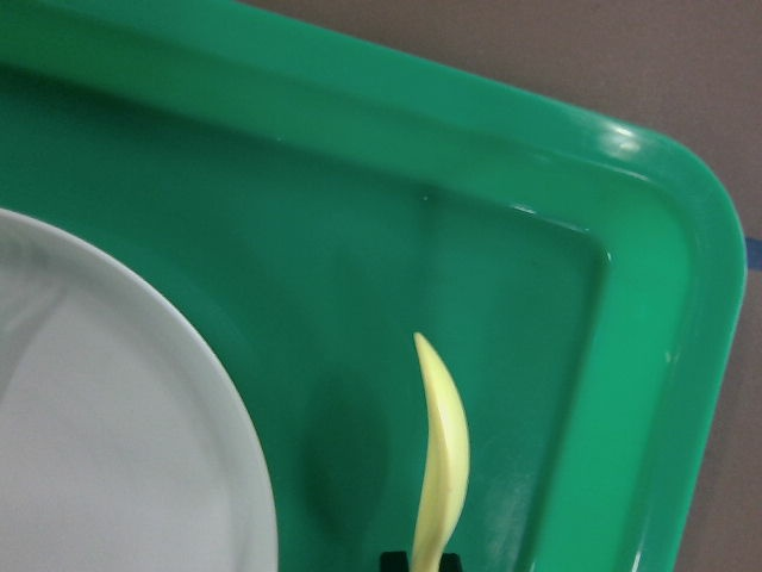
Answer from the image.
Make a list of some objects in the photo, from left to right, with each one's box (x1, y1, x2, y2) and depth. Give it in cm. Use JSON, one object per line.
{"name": "green plastic tray", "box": [0, 0, 745, 572], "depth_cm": 16.9}
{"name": "white plate", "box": [0, 210, 277, 572], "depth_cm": 16.2}

